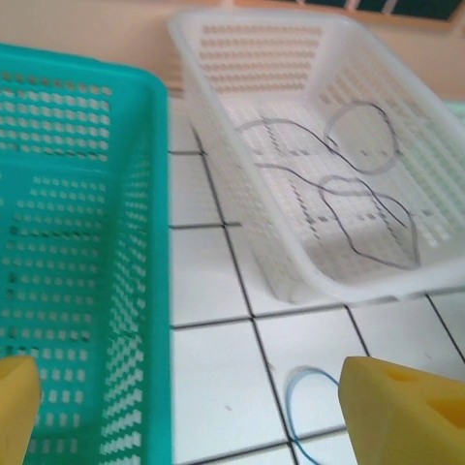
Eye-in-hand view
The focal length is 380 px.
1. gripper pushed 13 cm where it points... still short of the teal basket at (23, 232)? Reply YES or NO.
YES
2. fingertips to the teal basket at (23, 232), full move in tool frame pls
left 14.5 cm / down 7.6 cm / forward 23.4 cm
